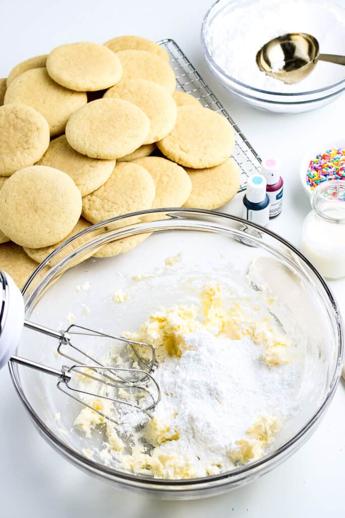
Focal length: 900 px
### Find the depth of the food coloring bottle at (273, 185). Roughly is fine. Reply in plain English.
Approximately 832 mm.

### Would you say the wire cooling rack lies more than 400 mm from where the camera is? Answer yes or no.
Yes

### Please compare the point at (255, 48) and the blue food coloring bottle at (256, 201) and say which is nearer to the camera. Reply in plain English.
That's the blue food coloring bottle at (256, 201).

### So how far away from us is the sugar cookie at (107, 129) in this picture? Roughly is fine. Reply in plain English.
829 mm, roughly.

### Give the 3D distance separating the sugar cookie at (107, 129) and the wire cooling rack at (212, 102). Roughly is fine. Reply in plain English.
roughly 160 mm

